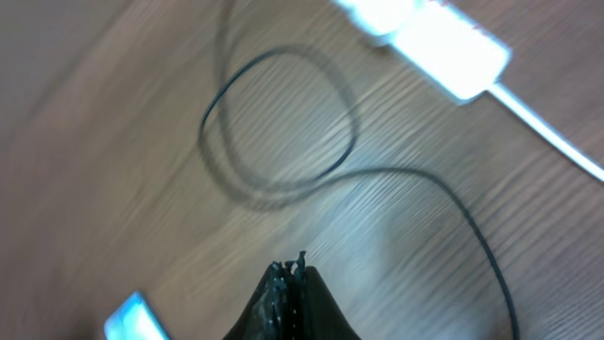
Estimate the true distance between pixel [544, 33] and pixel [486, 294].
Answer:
10.8 inches
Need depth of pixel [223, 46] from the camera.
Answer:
16.5 inches
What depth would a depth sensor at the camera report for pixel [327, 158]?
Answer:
14.2 inches
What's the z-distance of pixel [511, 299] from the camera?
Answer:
11.6 inches
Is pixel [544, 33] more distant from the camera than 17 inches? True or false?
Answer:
false
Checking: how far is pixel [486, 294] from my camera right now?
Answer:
11.9 inches
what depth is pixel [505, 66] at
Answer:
12.6 inches
